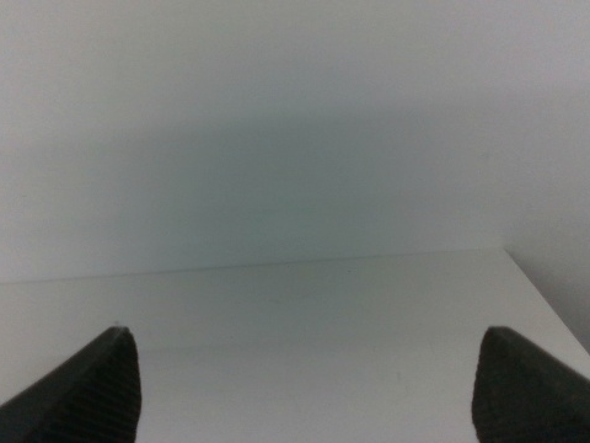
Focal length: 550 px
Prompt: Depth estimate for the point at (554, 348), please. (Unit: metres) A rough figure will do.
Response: 0.47 m

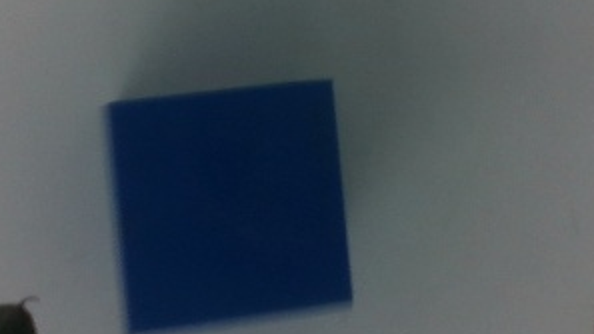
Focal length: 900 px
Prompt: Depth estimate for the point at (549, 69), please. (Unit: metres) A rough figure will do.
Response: 0.27 m

